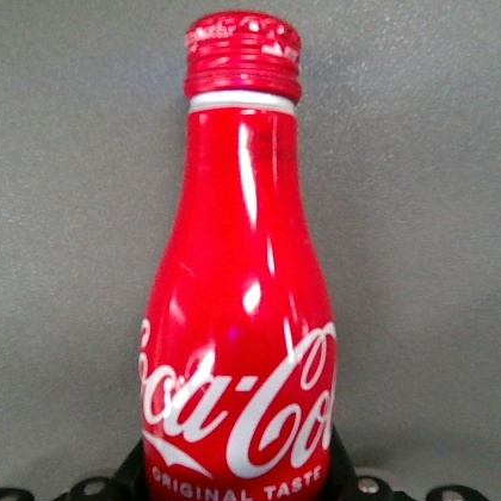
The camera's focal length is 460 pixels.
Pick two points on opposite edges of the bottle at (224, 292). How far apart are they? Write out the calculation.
True size ≈ 3.9 cm
Edge pixels: (152, 292), (326, 292)
Size in the image = 326 - 152 = 174 px
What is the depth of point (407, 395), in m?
0.157
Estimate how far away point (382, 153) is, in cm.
14.5
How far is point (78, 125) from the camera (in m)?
0.141
